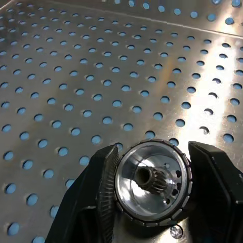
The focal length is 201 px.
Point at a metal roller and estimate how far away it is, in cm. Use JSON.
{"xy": [151, 188], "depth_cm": 8.8}
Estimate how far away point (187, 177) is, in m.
0.08
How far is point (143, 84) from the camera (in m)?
0.16
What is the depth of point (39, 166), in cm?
12.5
